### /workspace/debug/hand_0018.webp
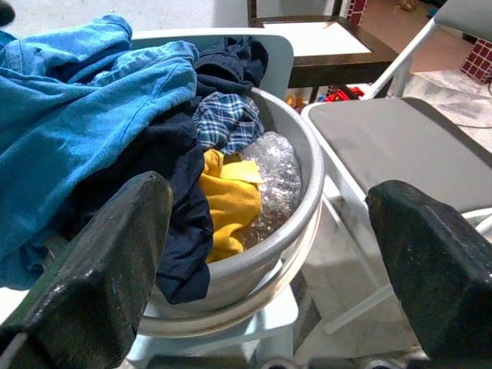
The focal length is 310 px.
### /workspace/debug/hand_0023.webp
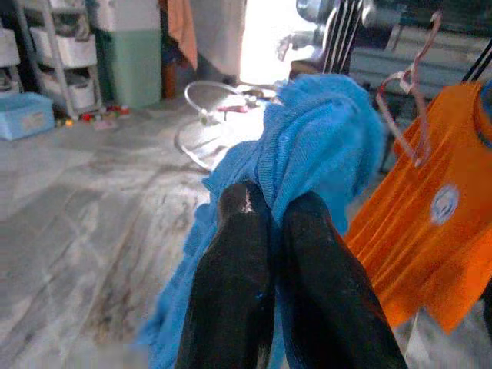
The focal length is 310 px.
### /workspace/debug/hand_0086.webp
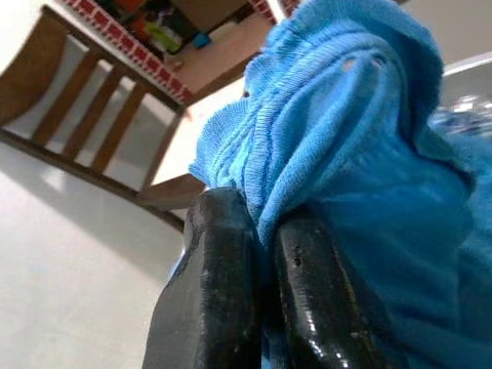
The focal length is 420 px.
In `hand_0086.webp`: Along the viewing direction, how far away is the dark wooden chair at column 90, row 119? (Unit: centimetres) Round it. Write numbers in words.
One hundred nine centimetres

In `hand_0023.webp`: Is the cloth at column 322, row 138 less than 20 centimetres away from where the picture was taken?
Yes

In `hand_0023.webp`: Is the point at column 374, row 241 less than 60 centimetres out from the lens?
No

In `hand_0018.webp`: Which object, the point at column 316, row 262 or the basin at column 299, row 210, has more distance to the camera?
The point at column 316, row 262

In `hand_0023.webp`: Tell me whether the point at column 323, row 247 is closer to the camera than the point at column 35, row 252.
Yes

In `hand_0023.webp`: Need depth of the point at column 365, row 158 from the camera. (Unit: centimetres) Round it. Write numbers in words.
Ten centimetres

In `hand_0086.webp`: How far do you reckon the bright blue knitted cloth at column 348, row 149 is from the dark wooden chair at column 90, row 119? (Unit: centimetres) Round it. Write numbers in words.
One hundred ten centimetres

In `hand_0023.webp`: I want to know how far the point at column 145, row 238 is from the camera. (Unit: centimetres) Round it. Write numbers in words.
One hundred nine centimetres

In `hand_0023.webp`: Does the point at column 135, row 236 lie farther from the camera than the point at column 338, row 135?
Yes

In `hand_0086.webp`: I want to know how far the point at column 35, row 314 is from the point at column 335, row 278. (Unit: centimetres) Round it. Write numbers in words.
One hundred six centimetres

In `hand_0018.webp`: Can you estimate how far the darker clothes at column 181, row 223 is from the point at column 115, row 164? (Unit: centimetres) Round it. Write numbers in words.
Seven centimetres

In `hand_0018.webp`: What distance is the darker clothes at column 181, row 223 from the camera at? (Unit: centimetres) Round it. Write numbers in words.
Twenty-four centimetres

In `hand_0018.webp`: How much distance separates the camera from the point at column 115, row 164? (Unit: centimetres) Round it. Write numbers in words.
Twenty-four centimetres

